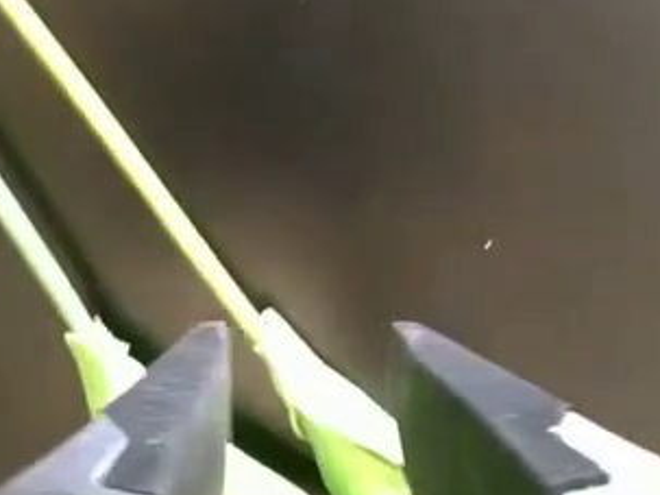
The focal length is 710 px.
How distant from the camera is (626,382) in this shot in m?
0.179

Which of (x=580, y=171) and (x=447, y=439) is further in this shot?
(x=580, y=171)

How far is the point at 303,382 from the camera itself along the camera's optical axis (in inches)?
6.25

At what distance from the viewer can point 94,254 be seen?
0.145 meters

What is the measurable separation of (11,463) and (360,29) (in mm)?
124

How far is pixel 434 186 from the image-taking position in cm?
15.4

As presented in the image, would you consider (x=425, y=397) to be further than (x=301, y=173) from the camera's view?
No

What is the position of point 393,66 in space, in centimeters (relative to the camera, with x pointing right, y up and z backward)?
(1.2, 3.7, -14.4)

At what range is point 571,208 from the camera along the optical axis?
161 millimetres

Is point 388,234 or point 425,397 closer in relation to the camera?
point 425,397

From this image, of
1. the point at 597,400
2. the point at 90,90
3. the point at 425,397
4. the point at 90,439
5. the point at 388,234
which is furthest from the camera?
the point at 597,400

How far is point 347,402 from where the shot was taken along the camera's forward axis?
0.163 meters

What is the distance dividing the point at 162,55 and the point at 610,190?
0.101m

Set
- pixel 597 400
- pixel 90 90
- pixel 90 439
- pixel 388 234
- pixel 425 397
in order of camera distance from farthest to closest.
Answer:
pixel 597 400
pixel 388 234
pixel 90 90
pixel 425 397
pixel 90 439

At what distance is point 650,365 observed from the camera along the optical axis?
178 millimetres

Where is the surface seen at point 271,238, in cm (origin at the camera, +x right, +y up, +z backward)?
(-1.3, 0.2, -15.1)

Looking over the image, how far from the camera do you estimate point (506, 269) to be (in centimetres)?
16.3

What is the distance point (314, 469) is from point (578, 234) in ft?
0.265

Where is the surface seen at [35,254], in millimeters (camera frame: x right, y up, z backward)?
(-62, -1, -143)

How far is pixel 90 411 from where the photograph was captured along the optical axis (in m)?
0.157

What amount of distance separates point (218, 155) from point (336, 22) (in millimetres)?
35

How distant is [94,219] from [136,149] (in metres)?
0.017
